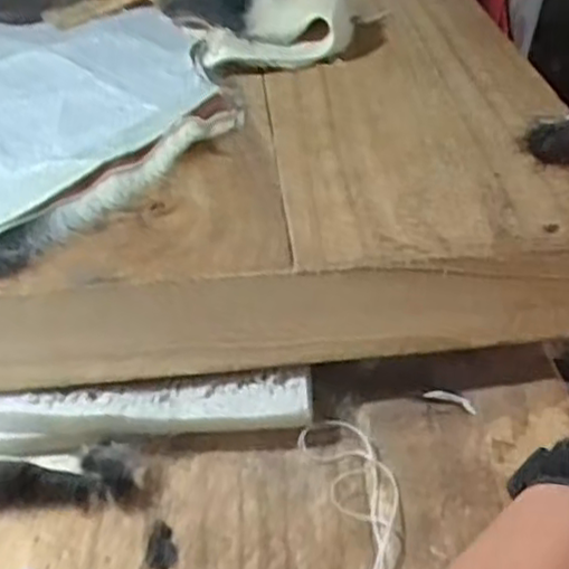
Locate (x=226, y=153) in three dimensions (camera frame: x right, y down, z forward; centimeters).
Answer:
(-3.7, -8.4, 51.0)

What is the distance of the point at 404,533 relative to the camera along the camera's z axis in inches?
12.84

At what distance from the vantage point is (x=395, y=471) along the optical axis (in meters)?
0.350

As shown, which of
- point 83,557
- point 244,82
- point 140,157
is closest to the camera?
point 83,557

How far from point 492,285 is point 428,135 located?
6.32 inches

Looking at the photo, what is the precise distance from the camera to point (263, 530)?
0.333 m

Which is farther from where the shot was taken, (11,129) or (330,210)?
(11,129)

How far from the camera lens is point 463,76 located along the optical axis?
56.3 cm

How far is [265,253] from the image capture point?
16.40 inches

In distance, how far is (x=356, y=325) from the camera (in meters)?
0.370

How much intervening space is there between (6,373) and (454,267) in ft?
0.704

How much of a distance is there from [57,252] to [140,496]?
0.150 m

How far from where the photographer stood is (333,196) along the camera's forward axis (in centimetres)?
45.7

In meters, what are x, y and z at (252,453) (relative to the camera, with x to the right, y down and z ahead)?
(-0.015, 0.078, 0.366)

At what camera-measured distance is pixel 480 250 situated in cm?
40.5

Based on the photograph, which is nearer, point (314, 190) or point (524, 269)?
point (524, 269)

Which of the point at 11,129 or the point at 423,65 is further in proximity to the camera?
the point at 423,65

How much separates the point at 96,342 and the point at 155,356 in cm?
2.8

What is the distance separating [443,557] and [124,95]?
0.391 m

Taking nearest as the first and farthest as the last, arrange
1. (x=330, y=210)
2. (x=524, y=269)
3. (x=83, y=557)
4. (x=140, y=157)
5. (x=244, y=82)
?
1. (x=83, y=557)
2. (x=524, y=269)
3. (x=330, y=210)
4. (x=140, y=157)
5. (x=244, y=82)

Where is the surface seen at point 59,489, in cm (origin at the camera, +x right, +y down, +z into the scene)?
(-9.8, 8.9, 35.1)

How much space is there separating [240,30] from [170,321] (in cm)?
33.3

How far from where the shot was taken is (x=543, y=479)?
0.263 meters
